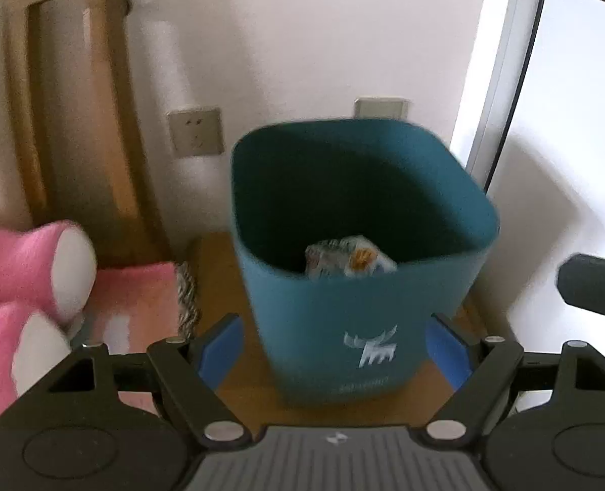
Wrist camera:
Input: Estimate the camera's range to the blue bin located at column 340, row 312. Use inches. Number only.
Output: 10.6
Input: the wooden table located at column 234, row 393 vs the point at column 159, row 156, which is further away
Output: point at column 159, row 156
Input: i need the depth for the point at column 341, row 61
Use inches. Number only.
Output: 19.3
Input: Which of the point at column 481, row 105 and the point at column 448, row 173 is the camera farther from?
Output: point at column 481, row 105
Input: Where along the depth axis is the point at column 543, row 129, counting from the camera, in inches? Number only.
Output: 17.0
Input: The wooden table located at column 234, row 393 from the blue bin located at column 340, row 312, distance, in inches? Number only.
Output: 10.9
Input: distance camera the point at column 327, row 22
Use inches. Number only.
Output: 17.6
